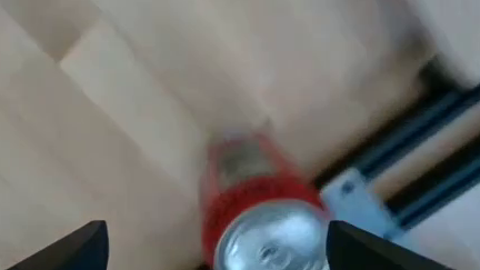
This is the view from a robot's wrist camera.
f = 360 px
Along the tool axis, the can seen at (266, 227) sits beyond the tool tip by 4.4 cm.
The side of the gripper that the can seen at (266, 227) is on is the right.
